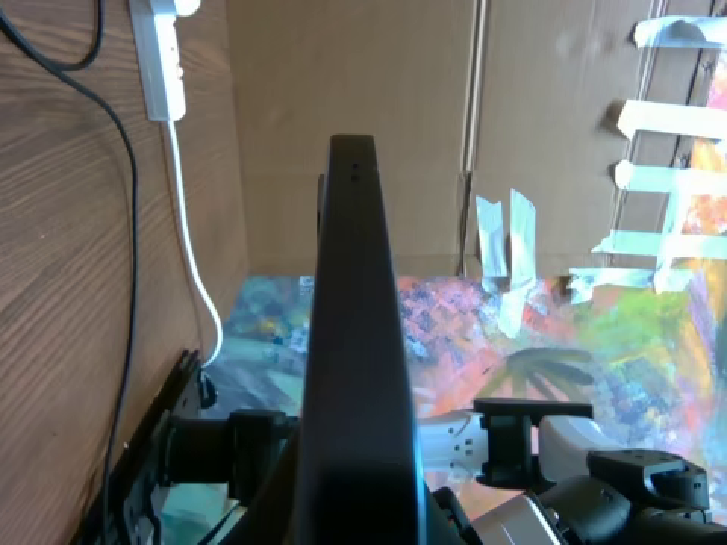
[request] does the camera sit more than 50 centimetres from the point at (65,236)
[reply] No.
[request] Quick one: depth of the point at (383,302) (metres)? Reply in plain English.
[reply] The distance from the camera to the point at (383,302) is 0.078 metres.
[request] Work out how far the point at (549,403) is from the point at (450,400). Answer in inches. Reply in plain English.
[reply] The point at (549,403) and the point at (450,400) are 27.1 inches apart.
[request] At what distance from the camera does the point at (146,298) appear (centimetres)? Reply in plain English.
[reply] In this image, the depth of the point at (146,298) is roughly 51.3 centimetres.
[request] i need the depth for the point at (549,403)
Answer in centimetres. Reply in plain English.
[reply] The point at (549,403) appears at a camera distance of 52.2 centimetres.
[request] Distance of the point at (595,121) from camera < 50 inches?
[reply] Yes.
